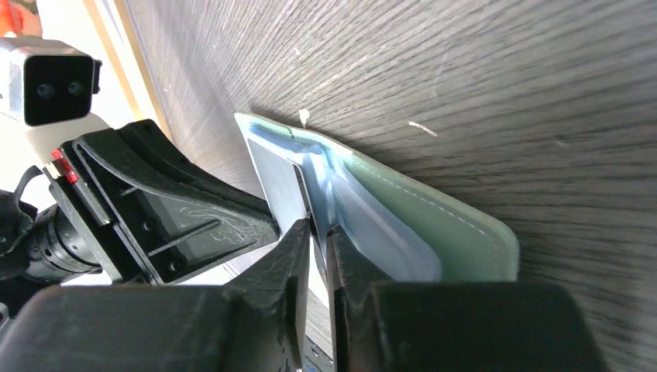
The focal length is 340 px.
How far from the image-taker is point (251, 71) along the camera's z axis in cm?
16.8

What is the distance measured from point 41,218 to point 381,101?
245 millimetres

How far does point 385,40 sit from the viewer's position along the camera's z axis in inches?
3.38

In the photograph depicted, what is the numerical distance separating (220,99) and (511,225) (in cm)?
21.0

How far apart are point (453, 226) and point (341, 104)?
0.055 meters

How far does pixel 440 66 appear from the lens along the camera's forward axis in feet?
0.248

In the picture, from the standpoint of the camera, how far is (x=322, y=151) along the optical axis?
5.09 inches

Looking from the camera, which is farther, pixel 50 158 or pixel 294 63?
pixel 50 158

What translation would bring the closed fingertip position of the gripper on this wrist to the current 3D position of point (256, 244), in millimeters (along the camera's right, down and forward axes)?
(-37, 14, 47)

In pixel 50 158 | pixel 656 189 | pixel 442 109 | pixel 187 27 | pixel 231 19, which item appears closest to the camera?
pixel 656 189

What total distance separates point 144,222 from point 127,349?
0.190 metres

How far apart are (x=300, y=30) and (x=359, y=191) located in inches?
2.36

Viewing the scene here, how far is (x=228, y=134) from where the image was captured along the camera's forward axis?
25.8 centimetres

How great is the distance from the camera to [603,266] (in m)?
0.064

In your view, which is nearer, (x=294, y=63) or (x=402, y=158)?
(x=402, y=158)

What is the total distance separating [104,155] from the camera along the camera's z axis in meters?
0.184

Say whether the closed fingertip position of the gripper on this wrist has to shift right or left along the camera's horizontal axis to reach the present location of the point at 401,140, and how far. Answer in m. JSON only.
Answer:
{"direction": "right", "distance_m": 0.025}

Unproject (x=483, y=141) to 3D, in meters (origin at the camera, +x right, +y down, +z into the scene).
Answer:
(0.036, -0.011, 0.075)

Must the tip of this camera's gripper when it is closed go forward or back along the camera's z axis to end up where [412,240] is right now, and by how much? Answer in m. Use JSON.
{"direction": "back", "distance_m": 0.045}

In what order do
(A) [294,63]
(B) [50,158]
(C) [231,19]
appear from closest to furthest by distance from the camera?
(A) [294,63] → (C) [231,19] → (B) [50,158]

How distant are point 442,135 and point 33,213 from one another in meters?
0.272

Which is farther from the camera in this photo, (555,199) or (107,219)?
(107,219)

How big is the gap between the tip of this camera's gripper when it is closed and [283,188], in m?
0.027

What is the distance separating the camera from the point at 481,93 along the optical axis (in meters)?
0.070

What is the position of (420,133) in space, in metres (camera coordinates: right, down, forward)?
(0.026, -0.015, 0.090)

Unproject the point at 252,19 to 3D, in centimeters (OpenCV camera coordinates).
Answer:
(-3.1, -7.3, 14.3)

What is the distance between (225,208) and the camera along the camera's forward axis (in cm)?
19.1
